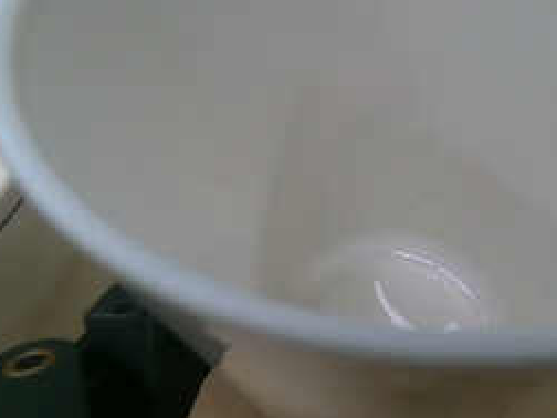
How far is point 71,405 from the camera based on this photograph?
5.8cm

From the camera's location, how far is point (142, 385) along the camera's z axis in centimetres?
7.1

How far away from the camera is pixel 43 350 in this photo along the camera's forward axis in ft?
0.224

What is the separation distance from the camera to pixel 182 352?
7.8 centimetres

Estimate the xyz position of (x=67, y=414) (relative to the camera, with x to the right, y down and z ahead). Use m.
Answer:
(-0.023, 0.023, 0.057)

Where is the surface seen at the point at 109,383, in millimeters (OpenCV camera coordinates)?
(-24, 25, 72)

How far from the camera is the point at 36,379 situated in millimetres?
63

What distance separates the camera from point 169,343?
74 millimetres

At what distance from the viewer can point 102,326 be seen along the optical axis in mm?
71

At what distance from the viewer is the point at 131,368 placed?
7.1cm

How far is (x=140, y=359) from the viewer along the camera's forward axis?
0.070m

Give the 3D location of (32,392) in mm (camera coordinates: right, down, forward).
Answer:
(-28, 22, 60)
